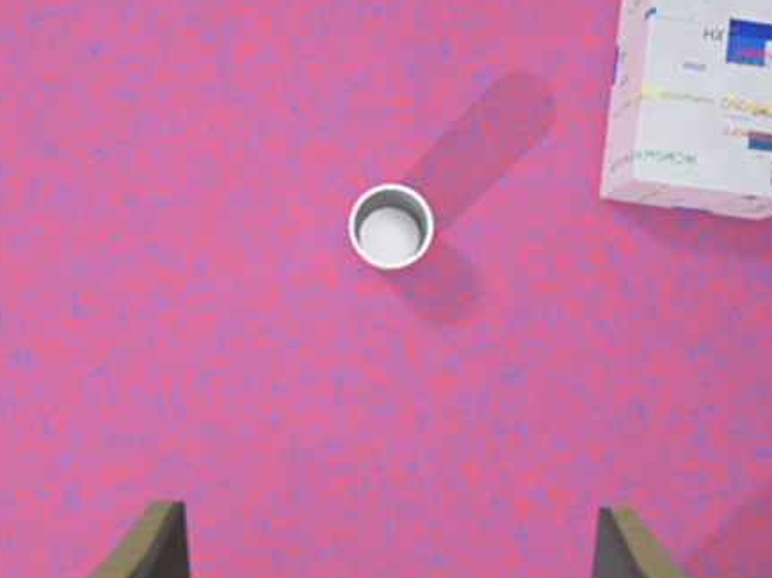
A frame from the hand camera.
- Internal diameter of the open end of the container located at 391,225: 1.8 inches
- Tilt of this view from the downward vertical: 3°
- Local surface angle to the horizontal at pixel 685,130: 0°
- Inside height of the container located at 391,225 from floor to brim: 2.2 inches
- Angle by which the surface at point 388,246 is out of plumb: 90°
